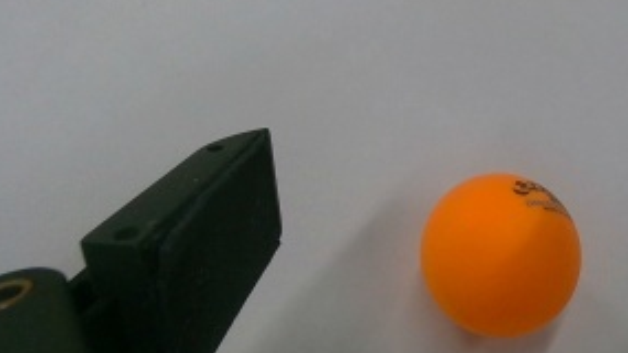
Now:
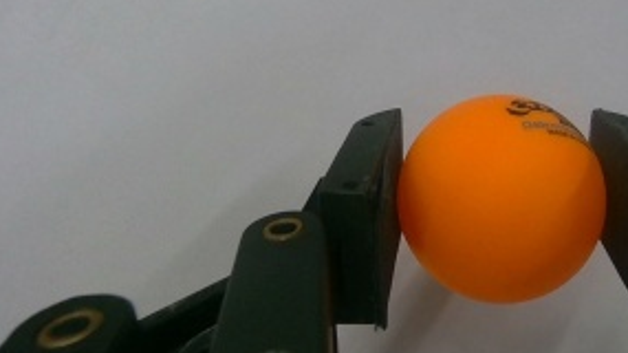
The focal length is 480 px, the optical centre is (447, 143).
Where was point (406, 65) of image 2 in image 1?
[405, 124]
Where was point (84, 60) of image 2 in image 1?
[63, 113]
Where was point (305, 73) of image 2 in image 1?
[300, 132]
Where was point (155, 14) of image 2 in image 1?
[142, 64]
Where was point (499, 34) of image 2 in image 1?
[497, 92]
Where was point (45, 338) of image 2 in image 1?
on the gripper
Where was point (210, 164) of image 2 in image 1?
hidden
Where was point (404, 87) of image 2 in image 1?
[403, 148]
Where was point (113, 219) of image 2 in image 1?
hidden
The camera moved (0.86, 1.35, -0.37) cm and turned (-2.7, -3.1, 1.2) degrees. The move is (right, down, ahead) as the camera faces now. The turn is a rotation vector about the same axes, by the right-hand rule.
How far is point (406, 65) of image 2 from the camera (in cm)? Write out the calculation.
Same point in image 1: (405, 124)
Lens distortion: small
Corrected for the turn = (405, 124) rotated by (2.7, 3.1, -1.2) degrees = (430, 102)
Shift in y = 102 - 65 = 37 px
Pixels from centre = 102 - 143 = -41 px
Depth = (focal length × move down - pixels from centre × move ahead) / shift = (480 × 1.35 - (-41) × (-0.37)) / 37 = (648 - 15.17) / 37 = 632.83 / 37 = 17.1 cm
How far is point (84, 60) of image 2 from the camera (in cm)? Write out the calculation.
Same point in image 1: (63, 113)
Lens distortion: small
Corrected for the turn = (63, 113) rotated by (2.7, 3.1, -1.2) degrees = (102, 99)
Shift in y = 99 - 60 = 39 px
Pixels from centre = 99 - 143 = -44 px
Depth = (focal length × move down - pixels from centre × move ahead) / shift = (480 × 1.35 - (-44) × (-0.37)) / 39 = (648 - 16.28) / 39 = 631.72 / 39 = 16.2 cm
